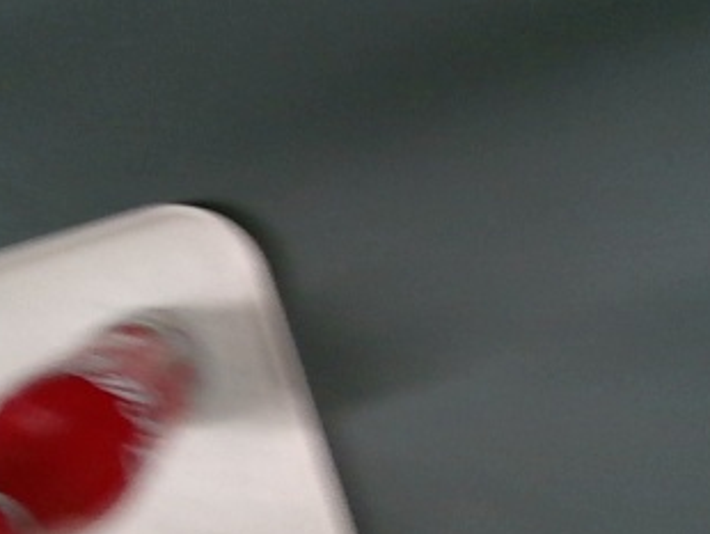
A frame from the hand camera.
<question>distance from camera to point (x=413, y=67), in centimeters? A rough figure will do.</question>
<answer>35 centimeters</answer>
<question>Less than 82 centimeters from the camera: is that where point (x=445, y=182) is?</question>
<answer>yes</answer>
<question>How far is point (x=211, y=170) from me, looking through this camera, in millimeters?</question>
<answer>353 millimeters</answer>
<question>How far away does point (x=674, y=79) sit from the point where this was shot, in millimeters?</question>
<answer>349 millimeters</answer>
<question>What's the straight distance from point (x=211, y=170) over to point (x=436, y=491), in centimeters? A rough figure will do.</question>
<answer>16 centimeters</answer>
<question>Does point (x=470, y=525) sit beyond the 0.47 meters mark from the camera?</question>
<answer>no</answer>
